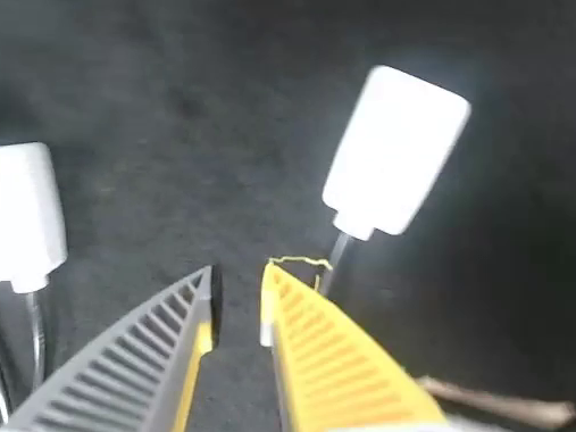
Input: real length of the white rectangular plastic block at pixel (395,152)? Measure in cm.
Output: 6.0 cm.
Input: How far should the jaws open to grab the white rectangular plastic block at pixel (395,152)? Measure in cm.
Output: 3.5 cm.
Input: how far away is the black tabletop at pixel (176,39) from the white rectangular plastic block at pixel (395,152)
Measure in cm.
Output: 8.7 cm.
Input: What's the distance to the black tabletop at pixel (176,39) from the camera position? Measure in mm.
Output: 185 mm.
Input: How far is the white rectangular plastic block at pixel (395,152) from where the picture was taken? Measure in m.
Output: 0.177 m.
